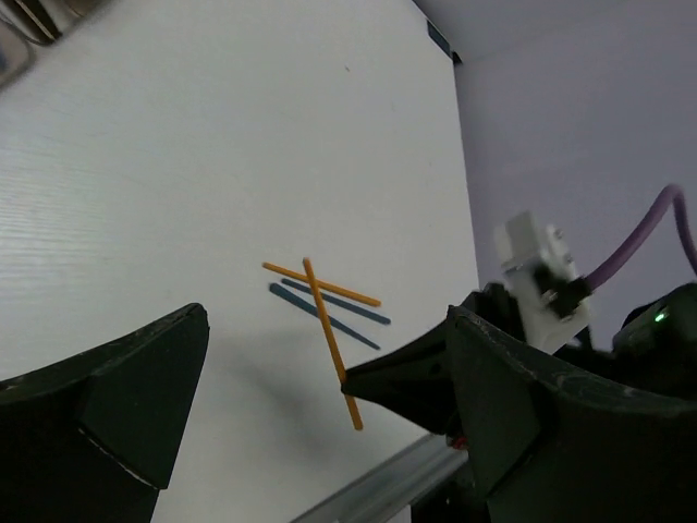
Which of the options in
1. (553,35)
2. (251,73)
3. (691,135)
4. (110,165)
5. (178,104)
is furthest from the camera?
(553,35)

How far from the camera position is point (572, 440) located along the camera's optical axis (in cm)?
6.6

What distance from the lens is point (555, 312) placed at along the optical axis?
21.7 centimetres

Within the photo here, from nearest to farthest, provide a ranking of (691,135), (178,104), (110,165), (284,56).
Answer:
(110,165) < (178,104) < (284,56) < (691,135)

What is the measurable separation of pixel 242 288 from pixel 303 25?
30.9 cm

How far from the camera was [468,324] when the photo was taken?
122 millimetres

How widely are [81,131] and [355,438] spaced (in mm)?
380

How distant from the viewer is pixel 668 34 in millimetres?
705

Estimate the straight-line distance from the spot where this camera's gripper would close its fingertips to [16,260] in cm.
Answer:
19.6

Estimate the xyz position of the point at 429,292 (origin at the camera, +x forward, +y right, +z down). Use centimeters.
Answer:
(64.7, 13.5, 4.1)

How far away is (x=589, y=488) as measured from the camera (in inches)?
2.53

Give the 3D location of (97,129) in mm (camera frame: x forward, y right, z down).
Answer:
(280, -161, -90)

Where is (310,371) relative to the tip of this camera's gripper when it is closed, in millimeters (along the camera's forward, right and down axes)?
(269, -23, 86)

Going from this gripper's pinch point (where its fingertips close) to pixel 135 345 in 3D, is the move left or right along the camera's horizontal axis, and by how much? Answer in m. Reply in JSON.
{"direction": "left", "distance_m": 0.044}

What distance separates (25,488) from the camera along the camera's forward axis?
0.068 m

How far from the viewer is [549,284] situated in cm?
21.1

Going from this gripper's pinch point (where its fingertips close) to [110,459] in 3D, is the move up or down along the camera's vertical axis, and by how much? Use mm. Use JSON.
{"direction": "down", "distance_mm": 24}

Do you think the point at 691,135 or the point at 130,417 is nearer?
the point at 130,417

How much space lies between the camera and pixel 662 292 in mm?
694

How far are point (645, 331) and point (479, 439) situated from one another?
0.173m

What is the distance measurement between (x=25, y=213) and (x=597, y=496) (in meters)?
0.290

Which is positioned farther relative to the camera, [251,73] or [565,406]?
[251,73]

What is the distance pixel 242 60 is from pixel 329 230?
18.6 cm

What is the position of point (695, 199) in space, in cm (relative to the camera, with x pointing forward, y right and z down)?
(67.4, 56.6, -10.5)

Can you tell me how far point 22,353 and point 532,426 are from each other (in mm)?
262

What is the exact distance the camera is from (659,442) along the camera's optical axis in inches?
1.93
